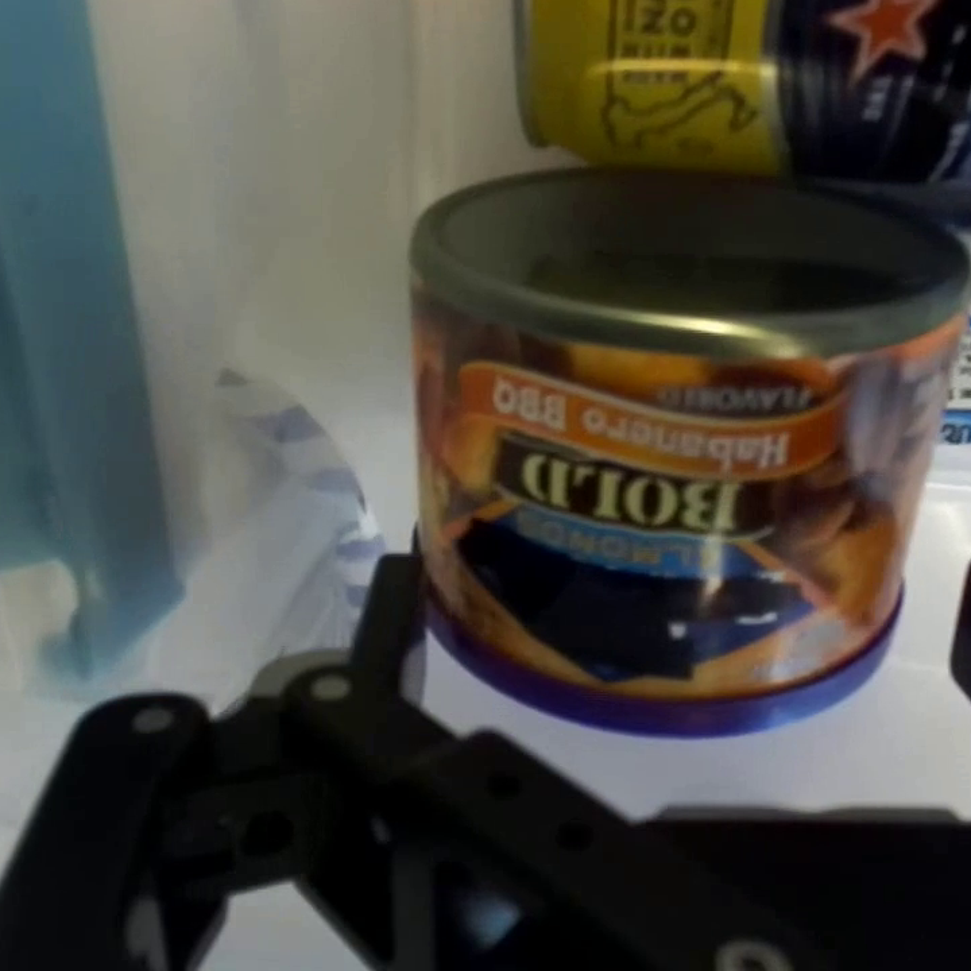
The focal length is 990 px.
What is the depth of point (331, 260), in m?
0.209
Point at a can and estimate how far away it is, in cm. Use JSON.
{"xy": [689, 328], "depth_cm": 11.1}
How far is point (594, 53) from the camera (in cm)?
13.1
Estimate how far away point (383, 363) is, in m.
0.218
